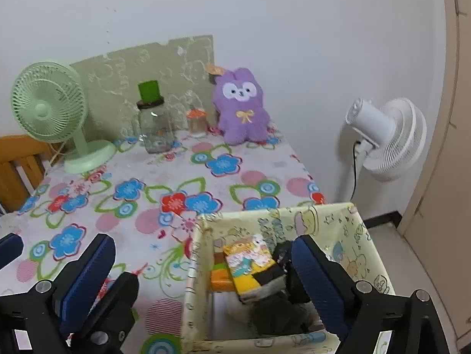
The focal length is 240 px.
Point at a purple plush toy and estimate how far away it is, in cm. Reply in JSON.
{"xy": [237, 95], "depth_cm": 59.0}
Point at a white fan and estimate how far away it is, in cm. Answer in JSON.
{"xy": [393, 131], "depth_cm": 53.7}
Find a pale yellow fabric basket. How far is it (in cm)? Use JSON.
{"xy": [335, 226], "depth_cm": 26.3}
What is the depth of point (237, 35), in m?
0.591
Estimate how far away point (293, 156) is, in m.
0.533
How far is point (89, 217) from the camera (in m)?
0.438
